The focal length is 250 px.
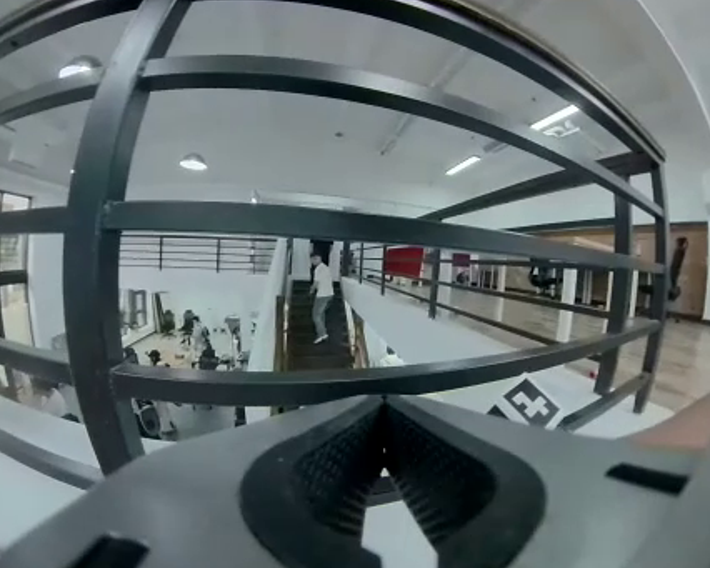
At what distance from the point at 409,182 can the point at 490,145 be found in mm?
2851

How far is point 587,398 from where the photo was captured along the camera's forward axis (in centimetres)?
70.2

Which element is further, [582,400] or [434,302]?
[434,302]

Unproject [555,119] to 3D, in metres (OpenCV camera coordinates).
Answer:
(2.918, -2.442, 2.583)

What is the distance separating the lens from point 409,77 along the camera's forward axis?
330.5 cm

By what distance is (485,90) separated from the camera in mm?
3077

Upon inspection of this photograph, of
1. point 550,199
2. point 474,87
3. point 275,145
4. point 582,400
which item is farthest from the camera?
point 275,145

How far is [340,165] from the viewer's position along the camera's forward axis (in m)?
6.139

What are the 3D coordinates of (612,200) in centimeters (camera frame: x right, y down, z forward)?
(436.8, -139.8, 288.2)

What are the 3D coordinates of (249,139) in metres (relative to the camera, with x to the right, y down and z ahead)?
(-2.659, -3.506, 5.441)

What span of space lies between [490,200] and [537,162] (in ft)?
16.158

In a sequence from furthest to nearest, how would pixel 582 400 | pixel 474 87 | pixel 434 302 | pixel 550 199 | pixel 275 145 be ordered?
pixel 275 145
pixel 550 199
pixel 474 87
pixel 434 302
pixel 582 400

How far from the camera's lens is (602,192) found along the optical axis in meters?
3.042

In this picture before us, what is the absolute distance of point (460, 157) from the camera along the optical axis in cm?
560.1

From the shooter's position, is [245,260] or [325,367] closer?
[325,367]

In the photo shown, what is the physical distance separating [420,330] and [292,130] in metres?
5.660

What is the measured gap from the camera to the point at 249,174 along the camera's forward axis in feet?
19.003

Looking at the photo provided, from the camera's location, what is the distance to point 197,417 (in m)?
4.444

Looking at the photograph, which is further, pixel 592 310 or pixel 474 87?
pixel 474 87

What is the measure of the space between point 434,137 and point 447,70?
220.7 cm

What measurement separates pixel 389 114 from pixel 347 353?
15.923 feet

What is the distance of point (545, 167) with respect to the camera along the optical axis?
13.743ft

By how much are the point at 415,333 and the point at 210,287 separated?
217.67 inches
